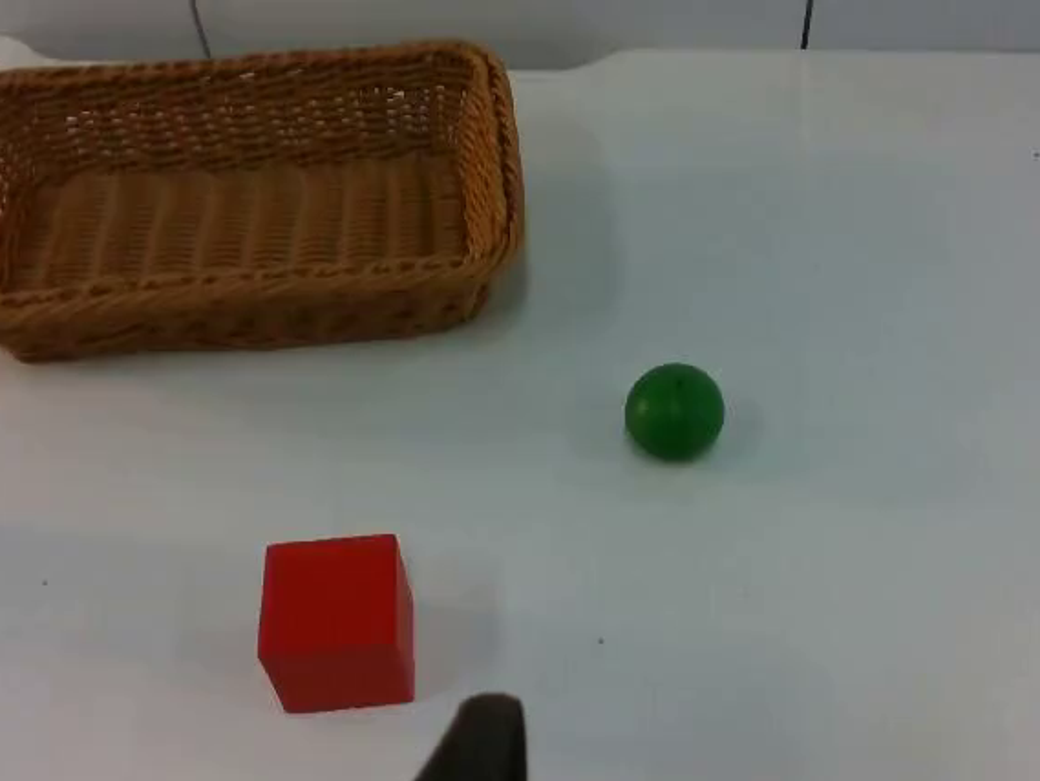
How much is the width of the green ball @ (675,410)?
45 mm
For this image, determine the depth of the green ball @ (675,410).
483 mm
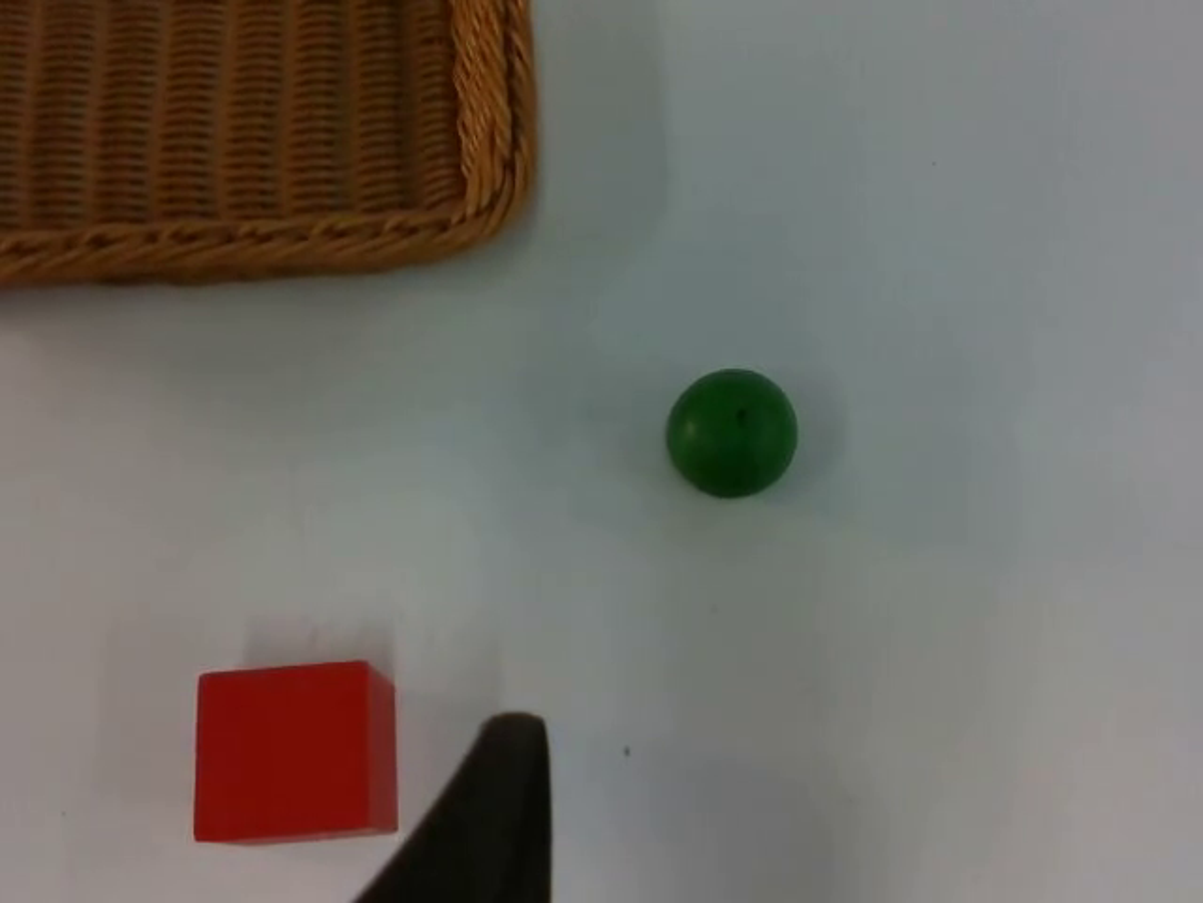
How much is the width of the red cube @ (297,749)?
60 mm
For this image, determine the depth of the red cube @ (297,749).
330 mm
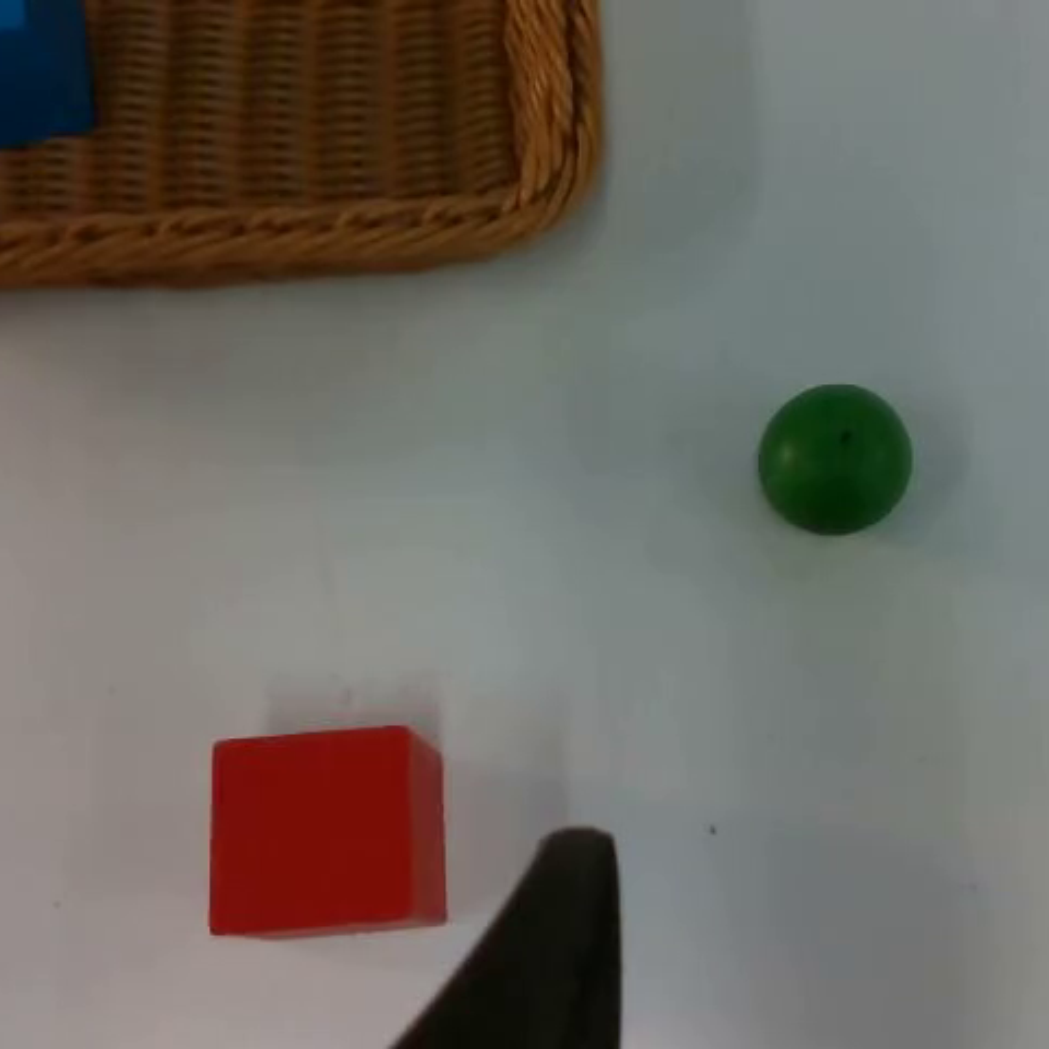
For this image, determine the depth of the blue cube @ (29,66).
394 mm
